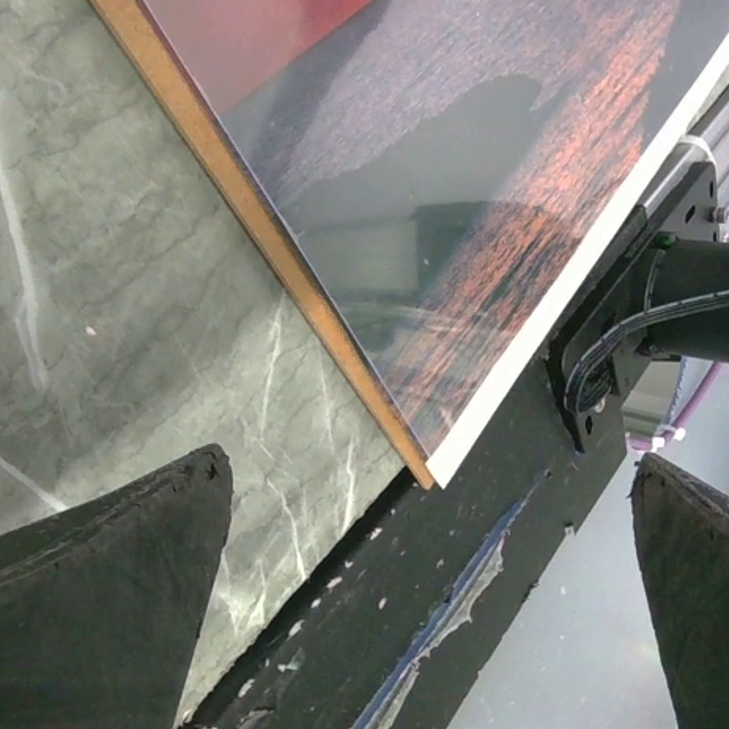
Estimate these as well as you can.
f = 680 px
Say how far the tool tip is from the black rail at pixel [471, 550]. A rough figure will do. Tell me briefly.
The distance from the fingertips to the black rail at pixel [471, 550] is 157 mm.
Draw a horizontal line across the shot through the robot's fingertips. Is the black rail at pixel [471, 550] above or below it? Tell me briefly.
In the shot, the black rail at pixel [471, 550] is below the robot's fingertips.
